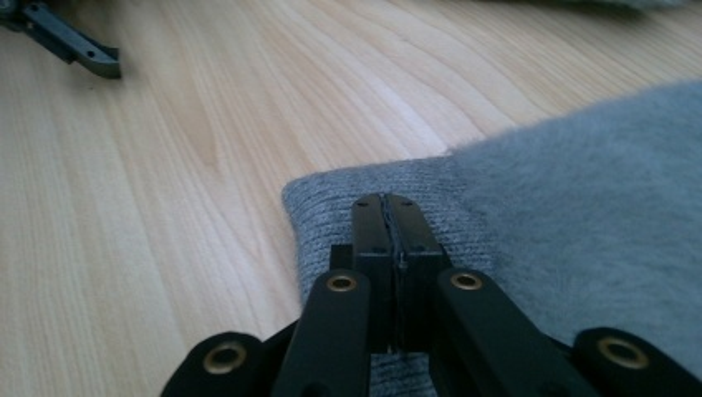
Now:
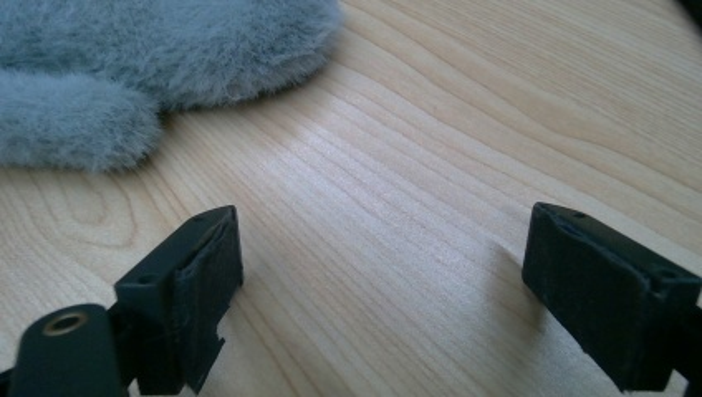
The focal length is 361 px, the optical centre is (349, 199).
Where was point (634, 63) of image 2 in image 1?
out of view
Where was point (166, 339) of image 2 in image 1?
on the gripper
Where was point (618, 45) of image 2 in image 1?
out of view
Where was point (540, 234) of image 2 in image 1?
on the gripper
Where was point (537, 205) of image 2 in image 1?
on the gripper
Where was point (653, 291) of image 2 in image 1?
on the gripper
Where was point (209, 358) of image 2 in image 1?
on the gripper
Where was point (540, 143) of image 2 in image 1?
out of view
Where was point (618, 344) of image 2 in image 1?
on the gripper
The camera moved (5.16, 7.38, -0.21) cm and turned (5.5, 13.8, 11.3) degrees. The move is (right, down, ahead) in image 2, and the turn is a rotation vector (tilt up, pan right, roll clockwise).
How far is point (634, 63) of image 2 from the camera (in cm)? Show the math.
Match in image 1: out of view, so can't triangulate
Depth by eye ≈ 14.3 cm
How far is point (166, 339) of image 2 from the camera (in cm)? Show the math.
Match in image 1: it moves with the camera, so can't triangulate
Depth by eye ≈ 6.0 cm
